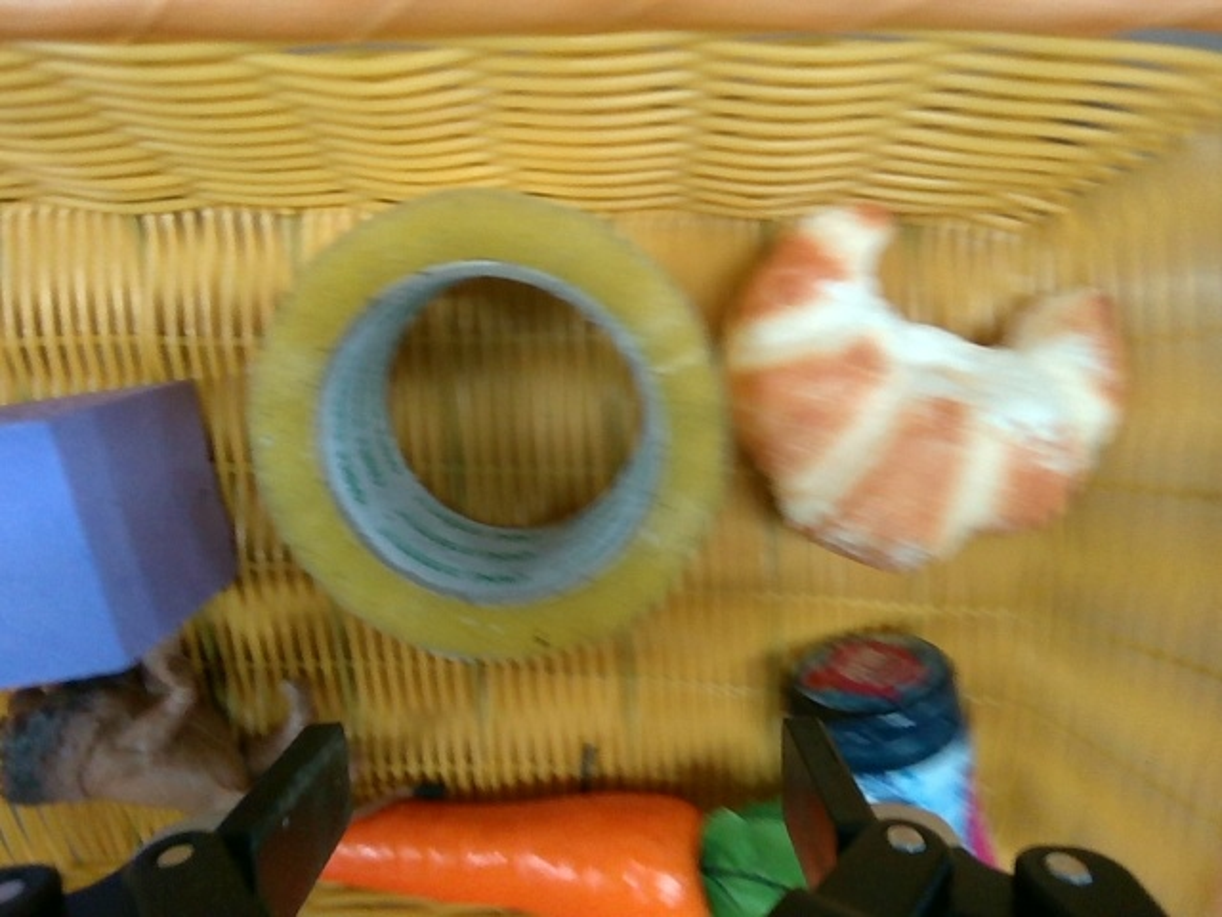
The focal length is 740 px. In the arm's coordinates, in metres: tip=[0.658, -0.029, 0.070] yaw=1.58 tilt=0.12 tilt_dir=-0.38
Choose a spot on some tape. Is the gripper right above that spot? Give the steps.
Tape: at (443, 581)
Spot straight below the gripper: (587, 608)
Error right in the image ≈ -0.033 m
Error up in the image ≈ 0.024 m
Image right, in the arm's axes = (cos(yaw), sin(yaw)) = (cos(1.58), sin(1.58)) = (-0.009, 1.000)
Image up, in the arm's axes = (-sin(yaw), cos(yaw)) = (-1.000, -0.009)
Move = error right × image right + error up × image up = -0.033 × (-0.009, 1.000) + 0.024 × (-1.000, -0.009) = (-0.024, -0.033) m
Target = tip + move = (0.658, -0.029) + (-0.024, -0.033) = (0.634, -0.062) m
Length of the move = √((-0.024)² + (-0.033)²) = 0.041 m
Lined up (within 0.02 m)? 0.041 ≥ 0.02, so no
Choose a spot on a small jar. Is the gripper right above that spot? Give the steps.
Small jar: at (881, 688)
Spot straight below the gripper: (587, 608)
Error right in the image ≈ 0.084 m
Error up in the image ≈ -0.014 m
Image right, in the arm's axes = (cos(yaw), sin(yaw)) = (cos(1.58), sin(1.58)) = (-0.009, 1.000)
Image up, in the arm's axes = (-sin(yaw), cos(yaw)) = (-1.000, -0.009)
Move = error right × image right + error up × image up = 0.084 × (-0.009, 1.000) + (-0.014) × (-1.000, -0.009) = (0.013, 0.084) m
Target = tip + move = (0.658, -0.029) + (0.013, 0.084) = (0.671, 0.055) m
Length of the move = √(0.013² + 0.084²) = 0.085 m
Lined up (within 0.02 m)? 0.085 ≥ 0.02, so no
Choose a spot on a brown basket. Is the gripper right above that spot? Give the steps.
Brown basket: at (176, 176)
Spot straight below the gripper: (587, 608)
Error right in the image ≈ -0.105 m
Error up in the image ≈ 0.127 m
Image right, in the arm's axes = (cos(yaw), sin(yaw)) = (cos(1.58), sin(1.58)) = (-0.009, 1.000)
Image up, in the arm's axes = (-sin(yaw), cos(yaw)) = (-1.000, -0.009)
Move = error right × image right + error up × image up = -0.105 × (-0.009, 1.000) + 0.127 × (-1.000, -0.009) = (-0.126, -0.106) m
Target = tip + move = (0.658, -0.029) + (-0.126, -0.106) = (0.532, -0.135) m
Length of the move = √((-0.126)² + (-0.106)²) = 0.165 m
Lined up (within 0.02 m)? 0.165 ≥ 0.02, so no
